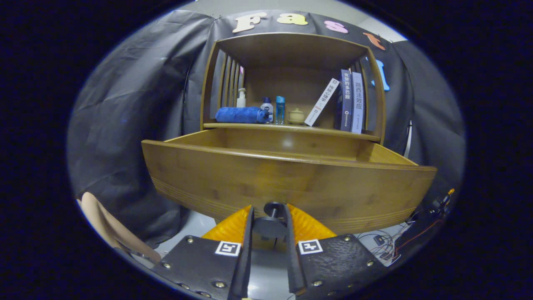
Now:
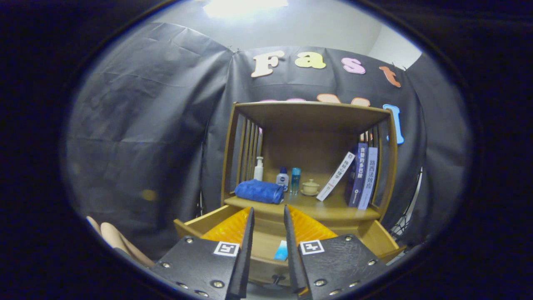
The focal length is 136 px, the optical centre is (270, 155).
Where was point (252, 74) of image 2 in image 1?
[233, 30]
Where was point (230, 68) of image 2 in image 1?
[211, 29]
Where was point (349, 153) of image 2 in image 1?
[333, 79]
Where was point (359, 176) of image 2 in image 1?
[346, 97]
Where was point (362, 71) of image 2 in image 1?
[345, 31]
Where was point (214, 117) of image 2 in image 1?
[194, 67]
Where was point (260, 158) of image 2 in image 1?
[242, 90]
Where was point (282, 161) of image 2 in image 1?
[265, 95]
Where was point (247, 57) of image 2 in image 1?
[229, 20]
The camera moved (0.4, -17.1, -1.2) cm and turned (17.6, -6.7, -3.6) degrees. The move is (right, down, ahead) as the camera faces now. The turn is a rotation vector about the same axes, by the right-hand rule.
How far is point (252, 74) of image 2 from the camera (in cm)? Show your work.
In image 1: (233, 30)
Lens distortion: too large to triangulate
Depth by eye ≈ 91.0 cm
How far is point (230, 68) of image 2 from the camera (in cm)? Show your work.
In image 1: (211, 29)
Lens distortion: too large to triangulate
Depth by eye ≈ 91.9 cm
